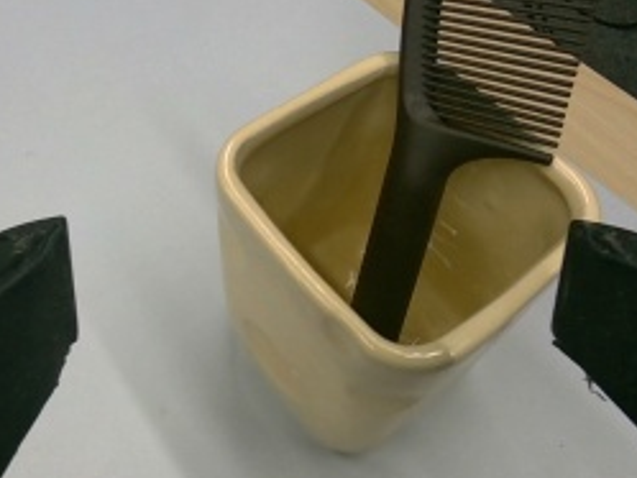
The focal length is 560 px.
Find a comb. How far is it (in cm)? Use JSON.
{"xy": [461, 113], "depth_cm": 15.4}
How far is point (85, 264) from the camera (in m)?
0.253
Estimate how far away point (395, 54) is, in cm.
17.4
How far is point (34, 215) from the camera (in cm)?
26.7
